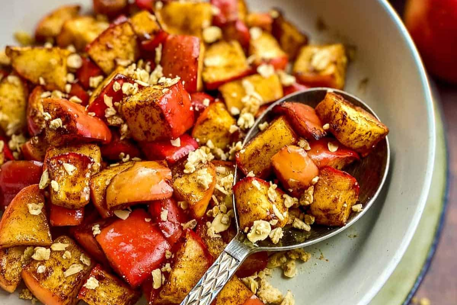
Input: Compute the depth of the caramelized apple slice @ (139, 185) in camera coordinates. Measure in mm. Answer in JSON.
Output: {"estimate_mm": 239}
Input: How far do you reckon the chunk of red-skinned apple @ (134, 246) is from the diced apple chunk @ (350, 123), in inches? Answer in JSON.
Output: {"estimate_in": 3.7}
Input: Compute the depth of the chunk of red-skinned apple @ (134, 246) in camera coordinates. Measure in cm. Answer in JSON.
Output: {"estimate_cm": 24.3}
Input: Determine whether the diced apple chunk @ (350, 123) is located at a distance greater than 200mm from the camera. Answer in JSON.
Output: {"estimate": true}
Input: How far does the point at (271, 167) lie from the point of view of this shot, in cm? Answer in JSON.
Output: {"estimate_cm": 25.3}
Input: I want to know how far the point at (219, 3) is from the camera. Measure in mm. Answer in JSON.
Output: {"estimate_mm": 304}
